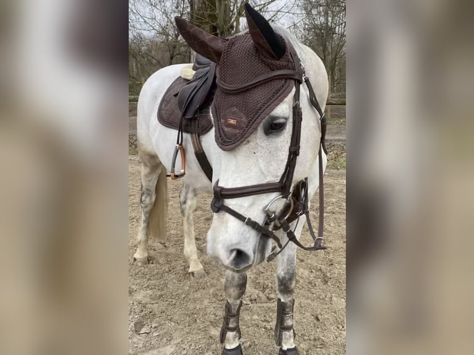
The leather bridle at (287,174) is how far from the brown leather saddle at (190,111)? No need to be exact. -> 2ft.
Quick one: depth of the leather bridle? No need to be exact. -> 3ft.
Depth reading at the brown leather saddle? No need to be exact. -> 5ft.
